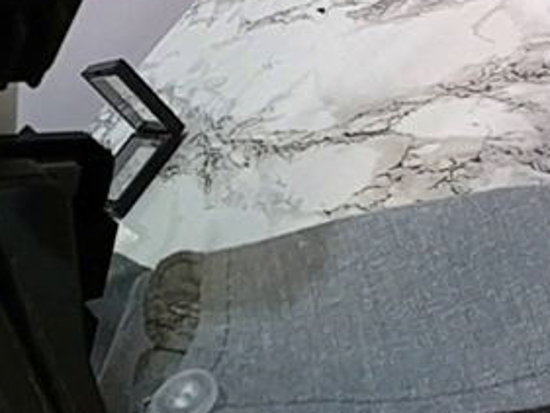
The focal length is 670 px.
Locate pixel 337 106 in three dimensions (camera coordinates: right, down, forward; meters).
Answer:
(0.035, -0.055, 0.369)

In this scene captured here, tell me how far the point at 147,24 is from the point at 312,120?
0.401 m

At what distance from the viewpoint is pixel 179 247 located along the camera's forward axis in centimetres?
37.8

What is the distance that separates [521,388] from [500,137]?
0.614ft

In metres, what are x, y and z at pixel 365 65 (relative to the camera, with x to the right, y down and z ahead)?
(0.053, -0.080, 0.378)

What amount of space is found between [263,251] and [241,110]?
1.031ft

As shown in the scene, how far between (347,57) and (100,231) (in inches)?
10.14

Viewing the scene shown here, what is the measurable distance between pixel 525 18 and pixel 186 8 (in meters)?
0.498

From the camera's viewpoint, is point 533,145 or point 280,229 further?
point 280,229

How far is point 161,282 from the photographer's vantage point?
0.141 m

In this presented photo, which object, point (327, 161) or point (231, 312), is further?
point (327, 161)

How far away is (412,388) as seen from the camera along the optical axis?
105 millimetres

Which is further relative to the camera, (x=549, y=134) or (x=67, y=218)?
(x=549, y=134)

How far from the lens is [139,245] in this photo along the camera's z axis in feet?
1.350

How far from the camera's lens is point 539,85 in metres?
0.275

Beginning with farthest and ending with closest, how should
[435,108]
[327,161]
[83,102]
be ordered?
[83,102]
[327,161]
[435,108]

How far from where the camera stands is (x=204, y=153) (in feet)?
1.432

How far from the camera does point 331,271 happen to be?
12.7cm

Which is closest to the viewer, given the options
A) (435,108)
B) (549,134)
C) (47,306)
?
(47,306)

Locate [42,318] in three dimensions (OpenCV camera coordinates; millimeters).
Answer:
(-44, 21, 119)

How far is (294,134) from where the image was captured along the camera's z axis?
380 millimetres

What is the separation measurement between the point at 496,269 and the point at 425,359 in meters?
0.022

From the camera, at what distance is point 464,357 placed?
10.7cm
